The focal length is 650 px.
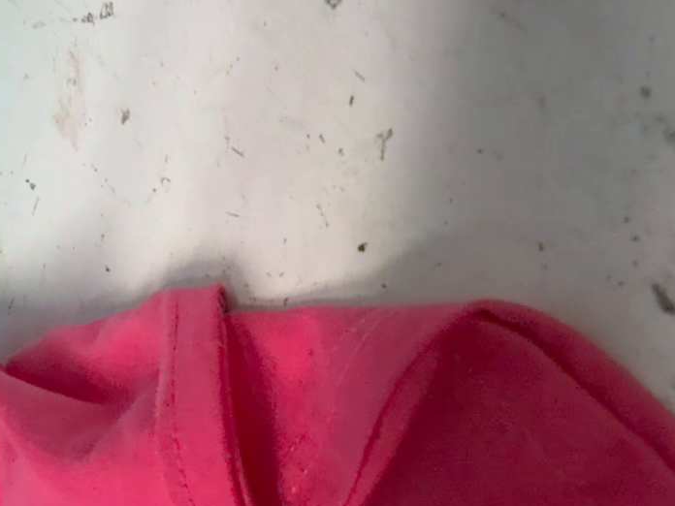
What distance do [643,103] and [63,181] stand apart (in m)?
0.204

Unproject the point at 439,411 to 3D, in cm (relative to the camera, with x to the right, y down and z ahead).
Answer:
(1.9, 2.9, 12.0)

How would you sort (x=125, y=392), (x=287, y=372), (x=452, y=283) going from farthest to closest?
(x=125, y=392) > (x=287, y=372) > (x=452, y=283)

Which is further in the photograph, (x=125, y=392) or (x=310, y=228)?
(x=125, y=392)

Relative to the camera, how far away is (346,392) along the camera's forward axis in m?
0.134

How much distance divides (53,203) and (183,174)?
0.088 m

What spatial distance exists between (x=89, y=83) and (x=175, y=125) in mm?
55

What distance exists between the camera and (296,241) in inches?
6.19

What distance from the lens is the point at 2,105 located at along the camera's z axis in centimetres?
28.3

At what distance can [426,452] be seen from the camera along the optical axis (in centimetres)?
12.2

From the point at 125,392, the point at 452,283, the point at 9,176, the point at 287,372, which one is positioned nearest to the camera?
the point at 452,283

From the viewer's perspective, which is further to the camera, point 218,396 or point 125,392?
point 125,392

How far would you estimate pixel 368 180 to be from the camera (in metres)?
0.142

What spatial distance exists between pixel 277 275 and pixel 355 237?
0.027m

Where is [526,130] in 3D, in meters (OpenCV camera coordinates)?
(0.033, -0.019, 0.117)

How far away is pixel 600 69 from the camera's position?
0.108 m

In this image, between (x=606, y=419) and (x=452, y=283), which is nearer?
(x=606, y=419)

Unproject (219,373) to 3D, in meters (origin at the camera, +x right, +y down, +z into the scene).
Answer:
(-0.027, 0.027, 0.149)

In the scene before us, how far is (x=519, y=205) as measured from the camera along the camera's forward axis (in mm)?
117

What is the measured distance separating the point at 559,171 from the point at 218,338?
8.4cm

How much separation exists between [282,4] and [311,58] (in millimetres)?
16

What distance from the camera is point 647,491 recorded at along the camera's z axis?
98 mm

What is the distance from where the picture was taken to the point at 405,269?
5.28 inches
